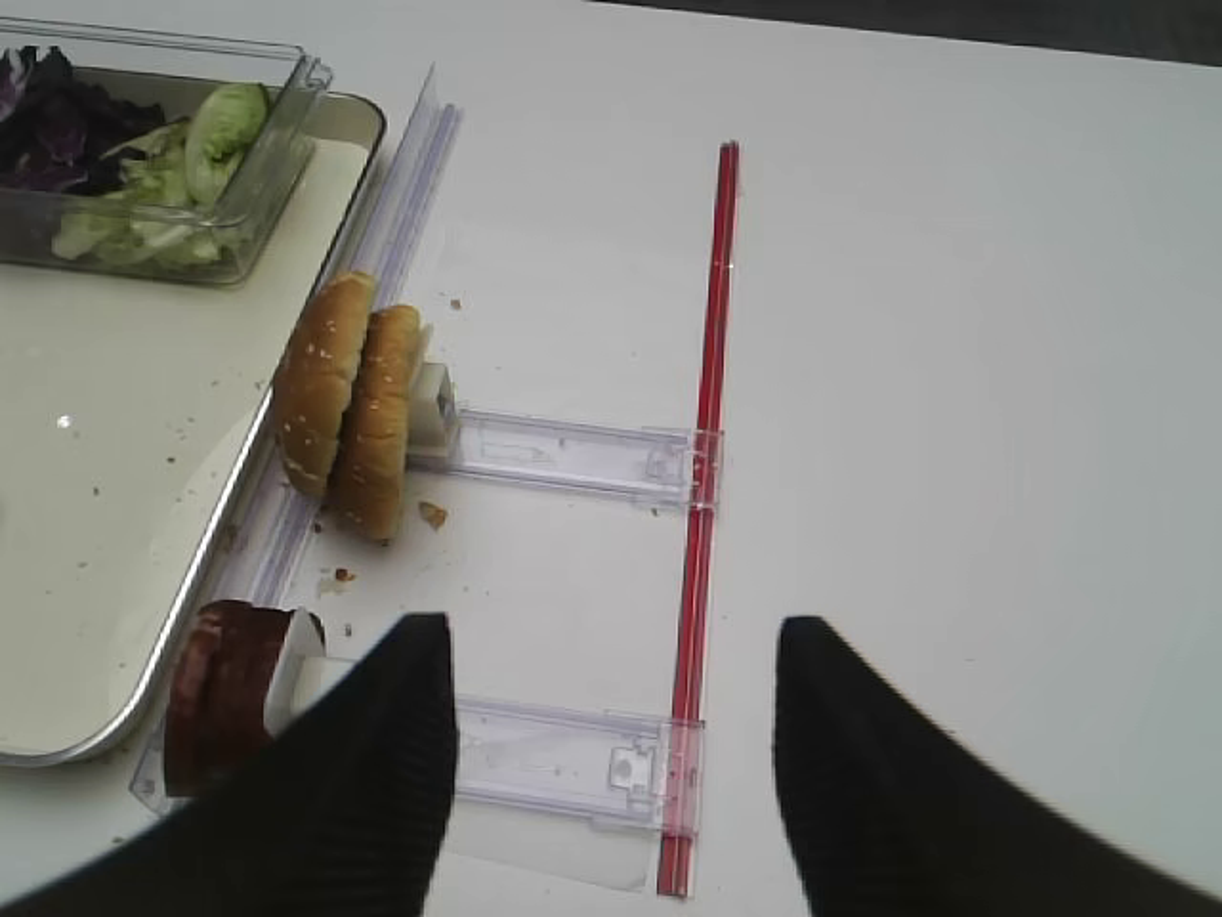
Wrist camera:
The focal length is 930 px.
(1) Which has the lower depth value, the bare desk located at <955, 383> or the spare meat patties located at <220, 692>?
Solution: The spare meat patties
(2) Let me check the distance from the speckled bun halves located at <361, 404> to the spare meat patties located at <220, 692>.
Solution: About 10.2 cm
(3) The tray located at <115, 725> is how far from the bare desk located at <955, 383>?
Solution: About 37.0 cm
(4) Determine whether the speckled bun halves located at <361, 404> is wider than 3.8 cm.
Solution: Yes
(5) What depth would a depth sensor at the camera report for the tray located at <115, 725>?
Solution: About 31.3 cm
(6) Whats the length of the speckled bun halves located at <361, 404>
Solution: About 8.8 cm
